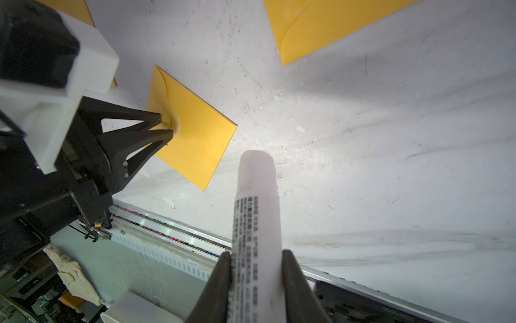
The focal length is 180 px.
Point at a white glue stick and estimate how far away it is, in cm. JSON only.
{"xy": [257, 291], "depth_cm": 6.9}
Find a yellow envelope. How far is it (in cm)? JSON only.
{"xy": [203, 129], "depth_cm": 21.3}
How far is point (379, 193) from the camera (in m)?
0.179
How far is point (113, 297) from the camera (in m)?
0.613
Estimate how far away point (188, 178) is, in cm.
25.5
